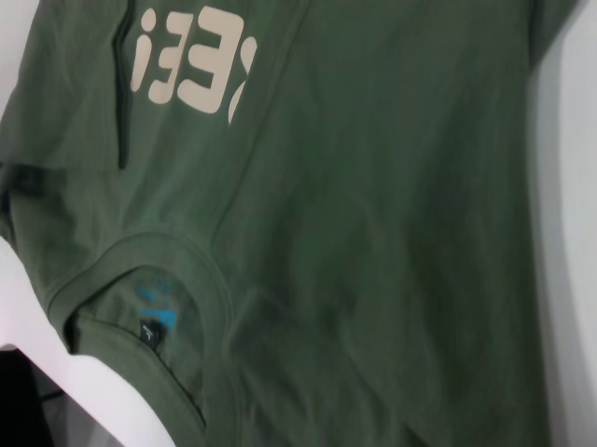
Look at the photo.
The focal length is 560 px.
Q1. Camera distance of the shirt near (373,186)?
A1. ~236 millimetres

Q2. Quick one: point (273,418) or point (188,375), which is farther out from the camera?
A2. point (188,375)

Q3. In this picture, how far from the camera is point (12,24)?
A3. ~512 millimetres

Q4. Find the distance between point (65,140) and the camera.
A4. ~402 millimetres

